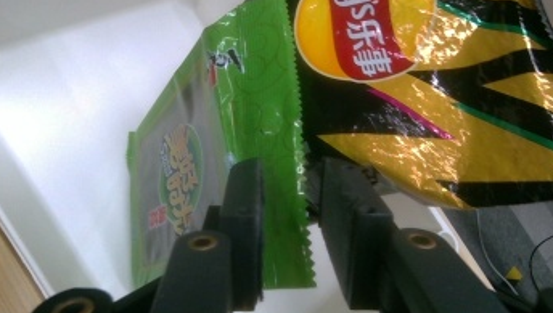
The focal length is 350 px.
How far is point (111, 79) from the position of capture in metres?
0.252

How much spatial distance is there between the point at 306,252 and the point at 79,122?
0.209 m

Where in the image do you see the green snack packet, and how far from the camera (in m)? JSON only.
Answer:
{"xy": [241, 132], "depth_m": 0.131}

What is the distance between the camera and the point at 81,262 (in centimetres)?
20.7

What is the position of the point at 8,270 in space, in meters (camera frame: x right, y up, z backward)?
(-0.155, -0.066, -0.192)

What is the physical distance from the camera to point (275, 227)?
0.310 feet

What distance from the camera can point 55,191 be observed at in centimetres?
21.4

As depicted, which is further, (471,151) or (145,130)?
(145,130)

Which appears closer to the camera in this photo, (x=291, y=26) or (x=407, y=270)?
(x=407, y=270)

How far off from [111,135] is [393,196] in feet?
0.653

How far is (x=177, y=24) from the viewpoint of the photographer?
28.9 cm

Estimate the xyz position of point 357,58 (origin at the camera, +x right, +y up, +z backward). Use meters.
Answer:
(0.033, 0.040, -0.144)

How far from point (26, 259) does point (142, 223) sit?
61 millimetres

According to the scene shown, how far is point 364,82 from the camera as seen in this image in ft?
0.458

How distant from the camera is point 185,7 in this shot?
295mm

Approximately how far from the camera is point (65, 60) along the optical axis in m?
0.242

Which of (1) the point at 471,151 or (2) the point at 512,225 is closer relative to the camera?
(1) the point at 471,151

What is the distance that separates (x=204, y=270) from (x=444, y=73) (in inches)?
4.44
